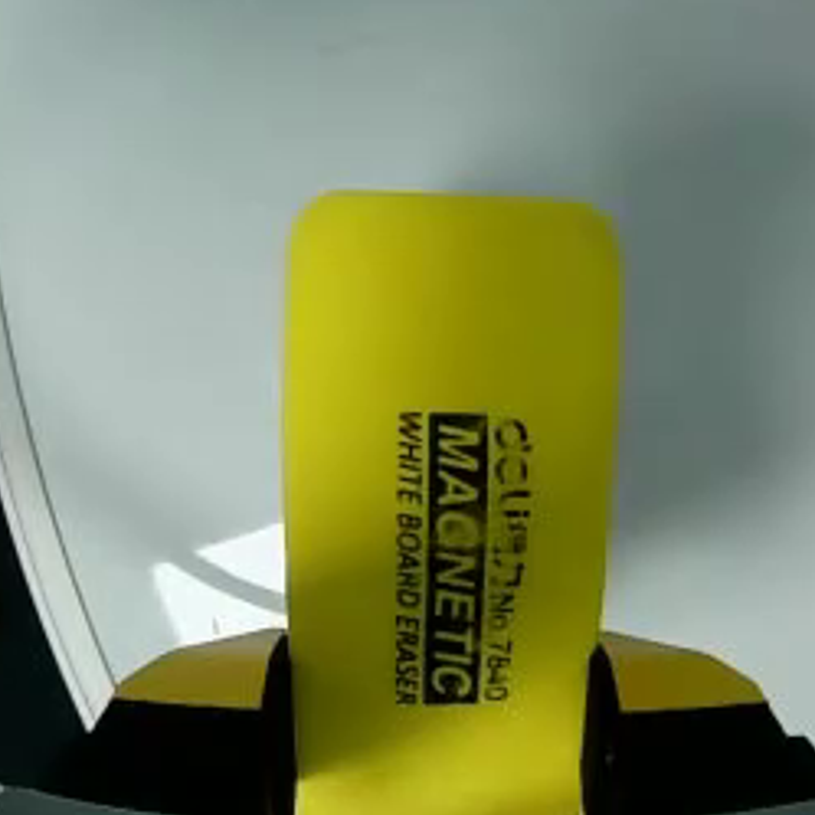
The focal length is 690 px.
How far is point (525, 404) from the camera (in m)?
0.09
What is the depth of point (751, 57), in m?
0.18
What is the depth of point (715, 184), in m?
0.18
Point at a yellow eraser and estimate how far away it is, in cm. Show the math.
Location: (446, 319)
Endpoints: (286, 522), (607, 522)
Apparent size = 607 - 286 = 321 px
Actual size ≈ 4.3 cm
Depth = focal length · actual size / apparent size = 690 · 4.3 / 321 = 9.2 cm
